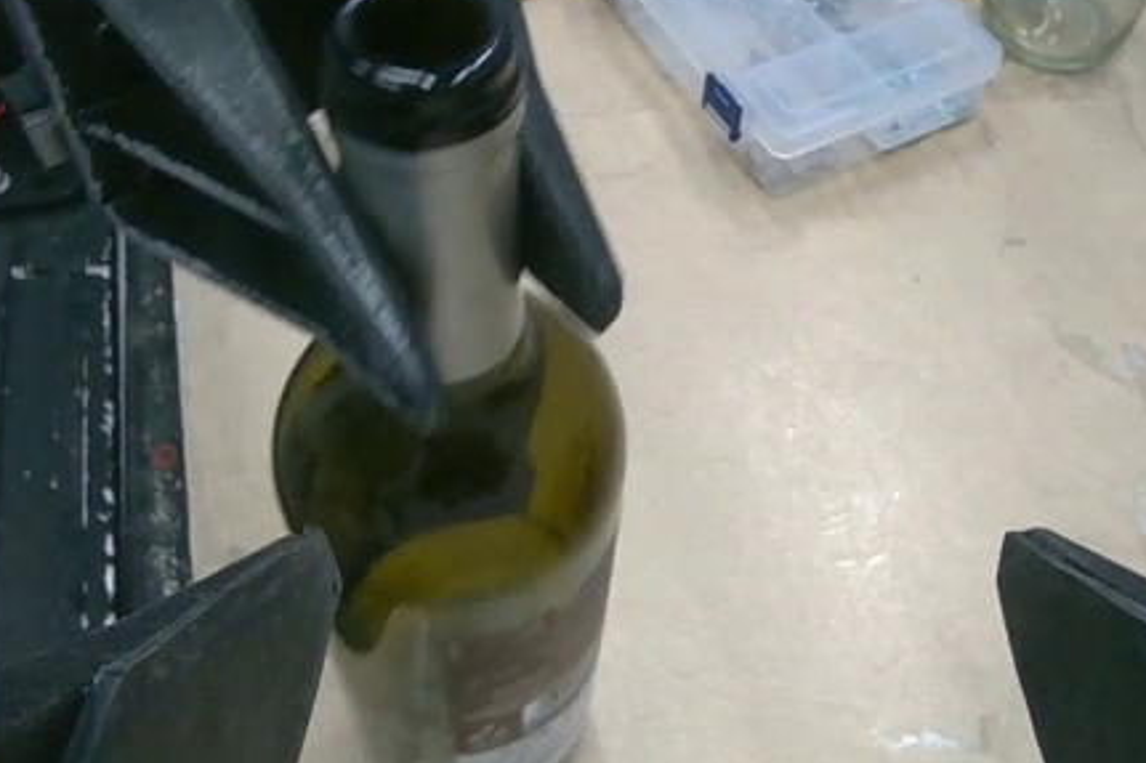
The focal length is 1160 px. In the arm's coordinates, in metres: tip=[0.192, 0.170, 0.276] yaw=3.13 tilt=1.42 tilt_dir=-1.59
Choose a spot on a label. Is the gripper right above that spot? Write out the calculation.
Label: at (519, 671)
Going straight down, the gripper lands: below the image
Error right in the image ~ -0.025 m
Error up in the image ~ 0.031 m
Image right, in the arm's axes = (cos(yaw), sin(yaw)) = (cos(3.13), sin(3.13)) = (-1.000, 0.012)
Image up, in the arm's axes = (-sin(yaw), cos(yaw)) = (-0.012, -1.000)
Move = error right * image right + error up * image up = -0.025 * (-1.000, 0.012) + 0.031 * (-0.012, -1.000) = (0.025, -0.031) m
New position = tip + move = (0.192, 0.170) + (0.025, -0.031) = (0.217, 0.139) m
Length of the move = sqrt(0.025**2 + (-0.031)**2) = 0.040 m
Lined up (within 0.02 m)? 0.040 >= 0.02, so no
